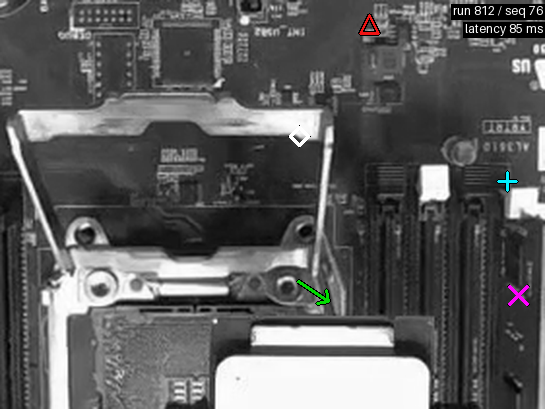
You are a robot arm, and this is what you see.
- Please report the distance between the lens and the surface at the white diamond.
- The camera is 19.7 cm from the surface at the white diamond.
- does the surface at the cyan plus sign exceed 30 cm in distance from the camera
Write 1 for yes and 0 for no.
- 0
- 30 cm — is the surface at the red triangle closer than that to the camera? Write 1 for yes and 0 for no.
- 1
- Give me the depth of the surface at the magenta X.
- Somewhere near 18.3 cm.
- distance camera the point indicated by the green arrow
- Its depth is about 19.7 cm.
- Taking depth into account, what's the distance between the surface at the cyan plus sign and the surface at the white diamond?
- My estimate is 5.6 cm.
